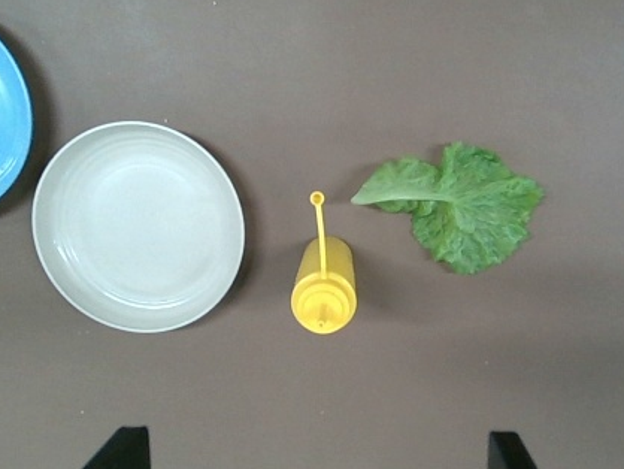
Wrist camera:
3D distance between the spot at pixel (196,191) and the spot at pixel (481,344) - 12.4 inches
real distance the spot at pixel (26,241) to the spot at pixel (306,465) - 14.2 inches
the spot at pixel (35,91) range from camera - 22.0 inches
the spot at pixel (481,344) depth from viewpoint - 22.2 inches
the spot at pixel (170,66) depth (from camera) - 21.3 inches
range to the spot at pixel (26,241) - 23.1 inches
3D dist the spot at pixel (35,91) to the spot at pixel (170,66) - 5.1 inches
